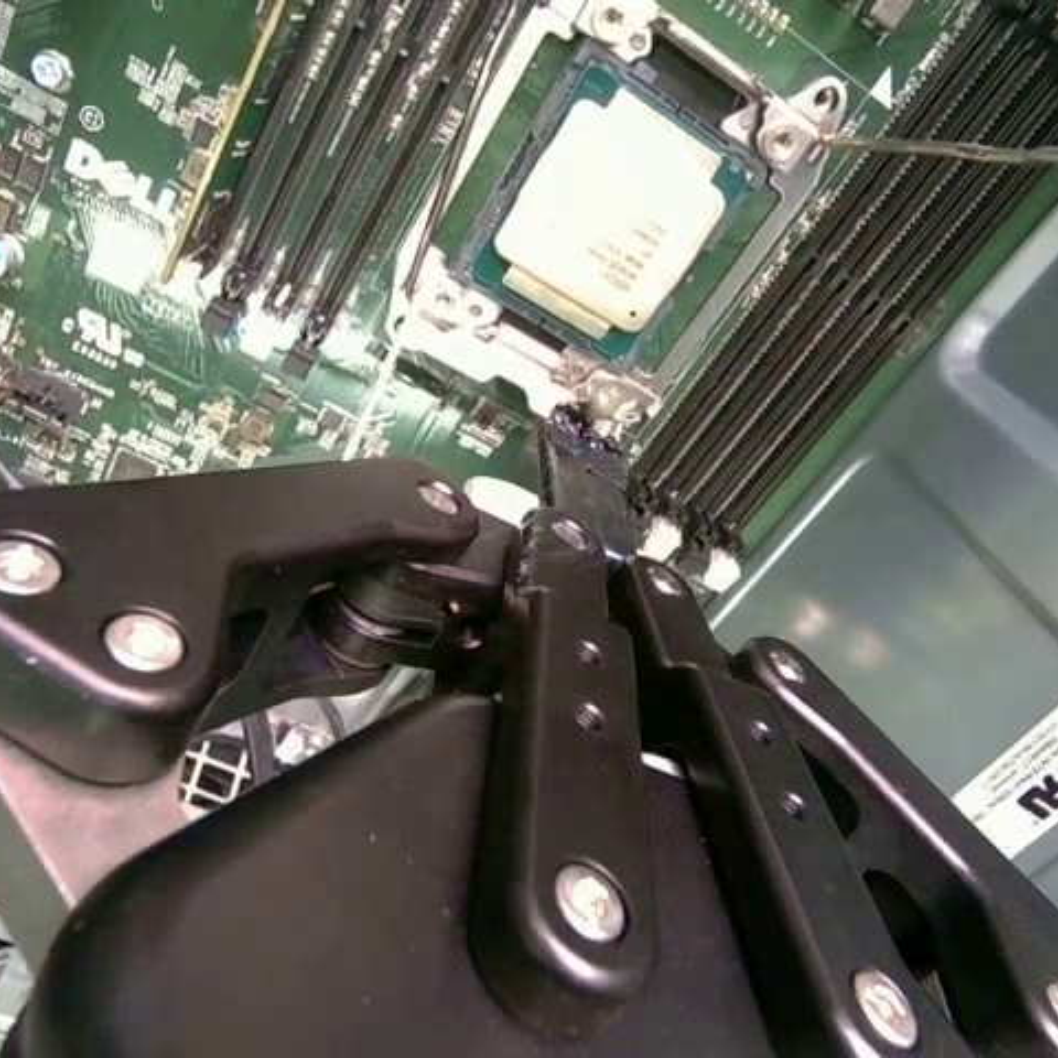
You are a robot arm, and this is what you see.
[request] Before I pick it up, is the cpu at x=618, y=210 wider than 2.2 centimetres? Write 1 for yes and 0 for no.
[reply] 1
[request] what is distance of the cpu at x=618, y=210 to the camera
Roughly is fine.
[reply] about 8 inches
